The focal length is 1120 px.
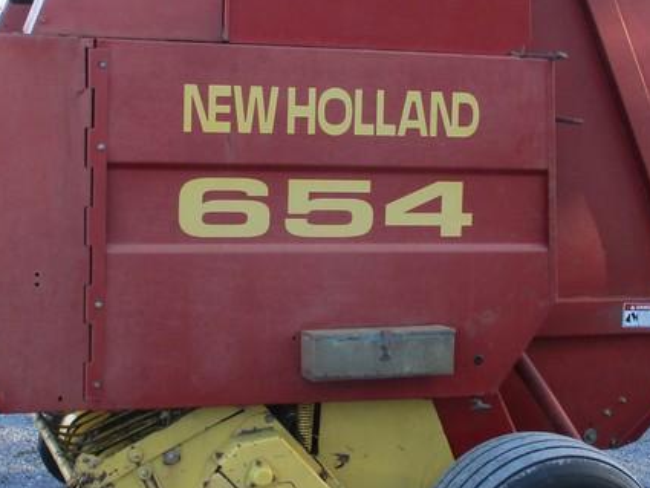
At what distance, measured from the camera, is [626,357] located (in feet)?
13.9

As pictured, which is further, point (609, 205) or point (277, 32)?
point (609, 205)

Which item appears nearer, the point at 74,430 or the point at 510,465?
the point at 510,465

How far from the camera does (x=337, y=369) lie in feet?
11.4

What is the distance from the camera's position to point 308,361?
3.48m

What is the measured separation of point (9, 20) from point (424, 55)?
6.22 feet

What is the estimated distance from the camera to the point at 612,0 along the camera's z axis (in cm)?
402

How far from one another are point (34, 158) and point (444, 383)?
1499 millimetres

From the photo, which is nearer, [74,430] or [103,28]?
[103,28]

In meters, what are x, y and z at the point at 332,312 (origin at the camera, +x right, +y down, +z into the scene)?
(0.02, 0.22, 3.53)

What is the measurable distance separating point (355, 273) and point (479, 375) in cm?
57

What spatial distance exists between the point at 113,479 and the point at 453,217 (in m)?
1.35

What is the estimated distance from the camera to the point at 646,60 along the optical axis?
4.11 meters

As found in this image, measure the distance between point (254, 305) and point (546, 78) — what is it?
121 cm

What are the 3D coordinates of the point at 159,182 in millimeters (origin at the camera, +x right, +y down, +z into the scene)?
(-497, -184, 3353)

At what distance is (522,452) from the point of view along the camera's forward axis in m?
3.59

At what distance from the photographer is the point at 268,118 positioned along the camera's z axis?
3.40m

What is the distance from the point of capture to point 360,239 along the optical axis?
353cm

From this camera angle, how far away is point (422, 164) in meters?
3.54

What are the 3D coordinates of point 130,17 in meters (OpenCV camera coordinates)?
(-0.58, -0.68, 3.34)

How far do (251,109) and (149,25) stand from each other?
40 centimetres
